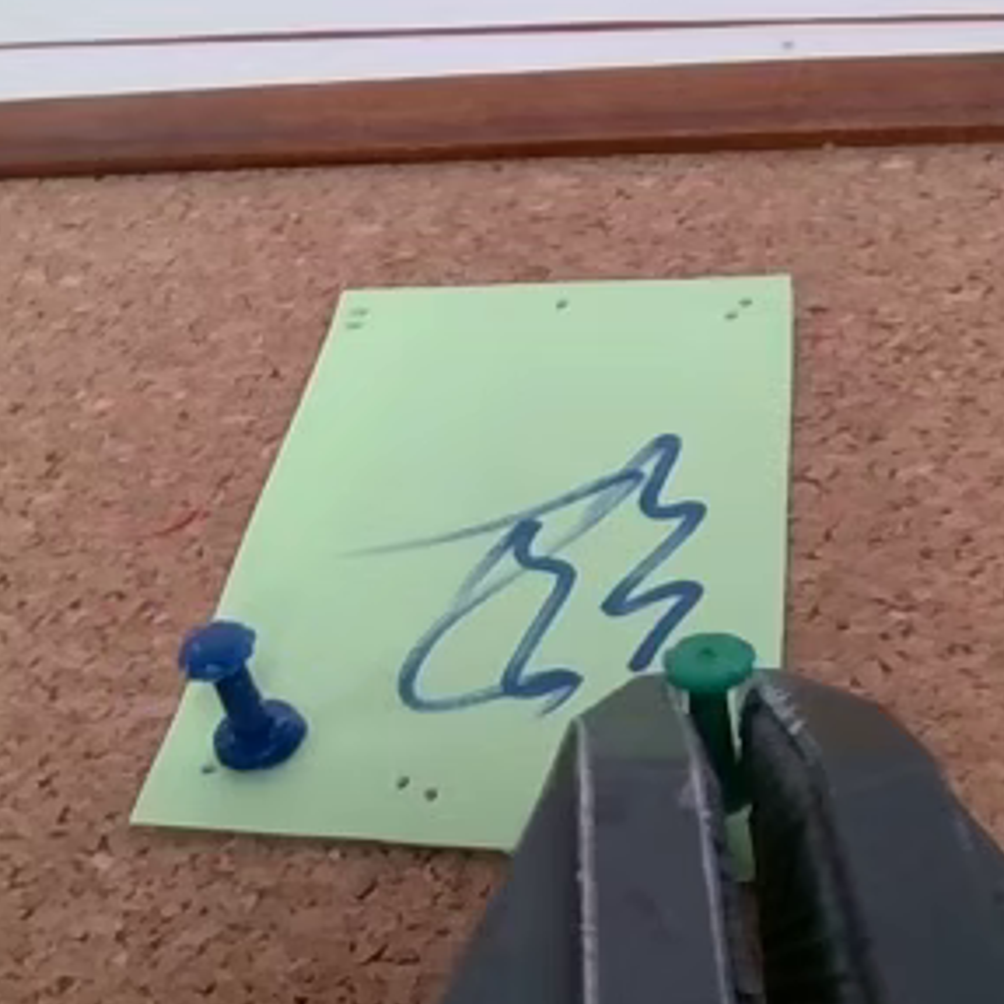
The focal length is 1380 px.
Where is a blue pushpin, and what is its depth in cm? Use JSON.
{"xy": [246, 701], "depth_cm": 11.7}
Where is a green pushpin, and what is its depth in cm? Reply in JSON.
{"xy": [708, 666], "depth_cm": 10.7}
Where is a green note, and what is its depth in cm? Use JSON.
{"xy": [488, 571], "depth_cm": 13.2}
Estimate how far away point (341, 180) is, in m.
0.180
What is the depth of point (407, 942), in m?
0.108
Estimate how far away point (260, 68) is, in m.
0.218
